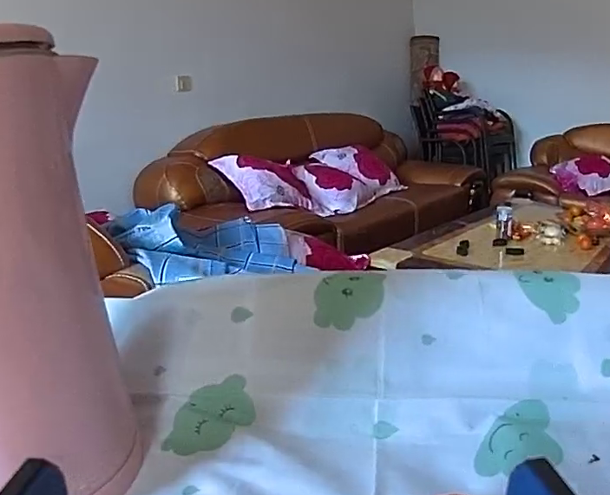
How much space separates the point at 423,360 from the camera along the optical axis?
30.7cm

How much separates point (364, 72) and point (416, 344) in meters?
3.947

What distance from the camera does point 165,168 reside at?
253.9 centimetres

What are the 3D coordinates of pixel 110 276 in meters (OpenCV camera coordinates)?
(-0.420, 0.058, 1.097)

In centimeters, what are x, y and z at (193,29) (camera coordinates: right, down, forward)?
(-61.0, -124.7, 279.1)

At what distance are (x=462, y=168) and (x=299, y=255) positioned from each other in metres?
2.343

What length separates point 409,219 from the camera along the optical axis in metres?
2.739

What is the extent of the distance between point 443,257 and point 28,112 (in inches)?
61.74

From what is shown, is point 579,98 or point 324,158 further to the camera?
point 579,98

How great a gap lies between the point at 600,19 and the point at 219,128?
3.115m

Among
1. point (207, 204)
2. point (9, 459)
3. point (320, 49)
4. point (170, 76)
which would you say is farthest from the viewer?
point (320, 49)

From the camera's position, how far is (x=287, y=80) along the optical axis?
3376 millimetres

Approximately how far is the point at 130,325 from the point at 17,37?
0.704ft

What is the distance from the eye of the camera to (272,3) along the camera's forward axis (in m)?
3.207

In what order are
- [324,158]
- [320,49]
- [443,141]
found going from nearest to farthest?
[324,158] < [320,49] < [443,141]

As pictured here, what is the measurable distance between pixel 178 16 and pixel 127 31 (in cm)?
35.2

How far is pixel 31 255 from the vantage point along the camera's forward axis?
0.664 feet

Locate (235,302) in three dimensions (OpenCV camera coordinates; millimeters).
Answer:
(-45, 35, 344)

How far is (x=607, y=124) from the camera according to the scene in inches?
137.05

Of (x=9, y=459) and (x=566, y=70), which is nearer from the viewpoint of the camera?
(x=9, y=459)

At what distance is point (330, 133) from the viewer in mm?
3312

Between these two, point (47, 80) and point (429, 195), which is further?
point (429, 195)

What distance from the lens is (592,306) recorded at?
30.6cm
